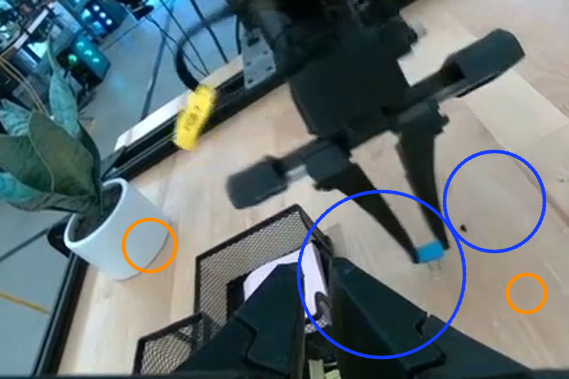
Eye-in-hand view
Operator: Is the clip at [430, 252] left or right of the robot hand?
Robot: right
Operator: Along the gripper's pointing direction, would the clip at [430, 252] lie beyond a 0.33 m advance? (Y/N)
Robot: N.
